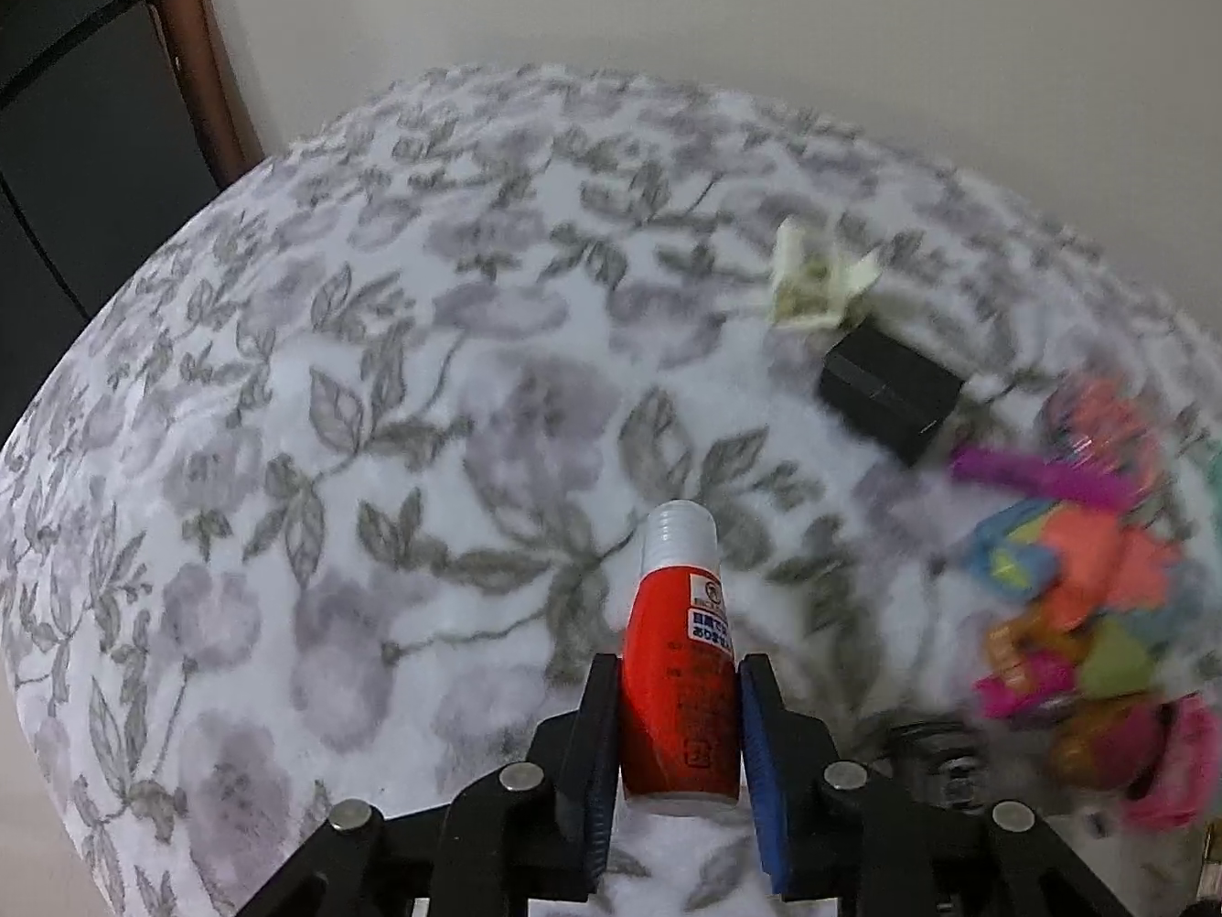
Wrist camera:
### Not the length, the width: how wide is the red glue bottle?
approximately 22 mm

### Could you estimate how far the red glue bottle is from the camera?
approximately 103 mm

